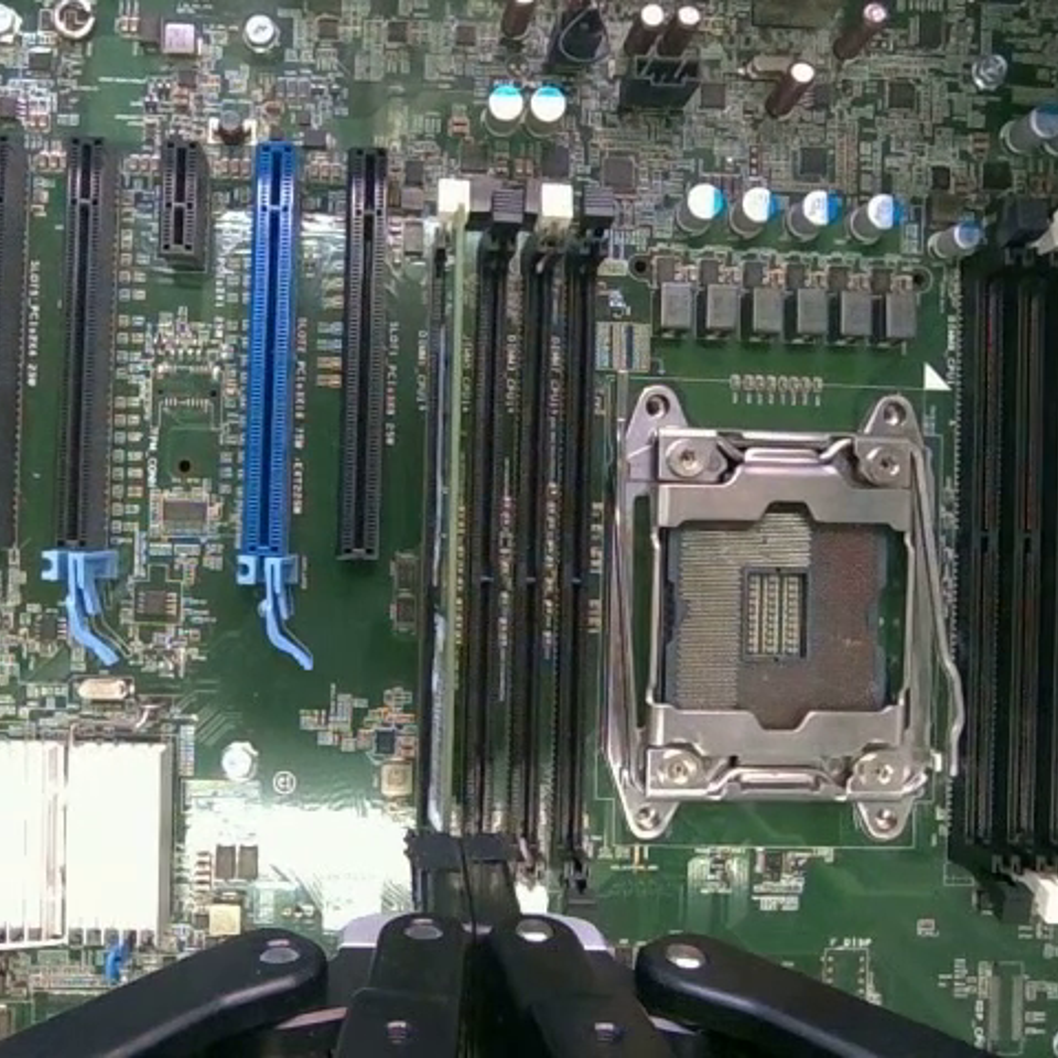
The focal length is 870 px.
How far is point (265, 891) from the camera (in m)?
0.196
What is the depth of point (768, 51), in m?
0.203
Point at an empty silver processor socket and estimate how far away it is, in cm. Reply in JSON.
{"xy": [783, 607], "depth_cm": 19.8}
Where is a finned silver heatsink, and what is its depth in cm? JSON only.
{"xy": [58, 834], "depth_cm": 18.6}
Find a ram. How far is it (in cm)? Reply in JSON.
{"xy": [452, 554], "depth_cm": 19.1}
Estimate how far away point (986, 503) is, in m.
0.202
